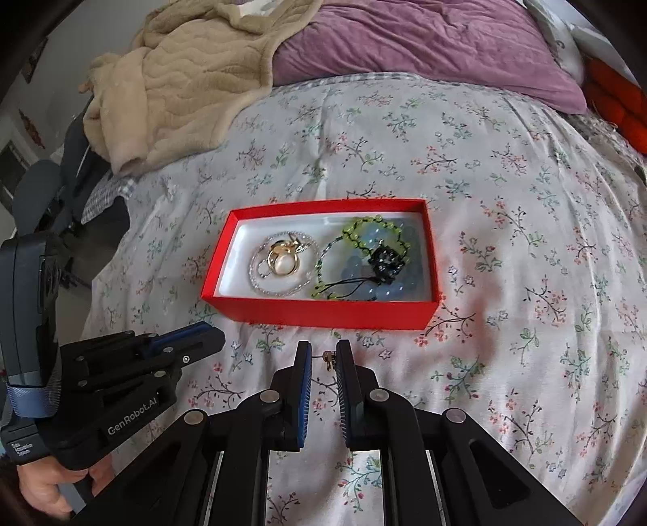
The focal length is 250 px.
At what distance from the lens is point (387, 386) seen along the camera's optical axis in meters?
0.178

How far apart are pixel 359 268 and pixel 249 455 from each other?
15.4 cm

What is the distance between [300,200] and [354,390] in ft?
0.799

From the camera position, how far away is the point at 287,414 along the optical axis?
7.0 centimetres

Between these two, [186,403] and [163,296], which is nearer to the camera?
[186,403]

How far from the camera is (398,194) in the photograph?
0.831 feet

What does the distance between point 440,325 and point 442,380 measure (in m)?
0.047

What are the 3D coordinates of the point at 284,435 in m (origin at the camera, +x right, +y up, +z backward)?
(-0.012, -0.044, -0.063)

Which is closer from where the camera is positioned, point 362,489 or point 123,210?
point 362,489

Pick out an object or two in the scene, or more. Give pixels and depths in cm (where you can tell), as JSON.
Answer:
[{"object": "clear beaded bracelet", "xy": [259, 279]}, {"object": "floral bedspread", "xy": [506, 243], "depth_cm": 19.9}, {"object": "red box", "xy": [324, 314], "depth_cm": 18.2}, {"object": "tiny gold stud", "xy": [328, 358]}]

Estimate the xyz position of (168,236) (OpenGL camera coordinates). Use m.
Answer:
(-0.262, 0.081, -0.352)

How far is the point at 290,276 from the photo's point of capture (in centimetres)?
20.2

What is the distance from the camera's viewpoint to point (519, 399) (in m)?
0.139

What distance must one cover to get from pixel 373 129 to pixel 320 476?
15.44 inches

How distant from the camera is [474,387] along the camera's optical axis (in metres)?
0.157

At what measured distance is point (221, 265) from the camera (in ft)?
0.691

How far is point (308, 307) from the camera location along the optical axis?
173mm

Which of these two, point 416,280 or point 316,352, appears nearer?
point 416,280
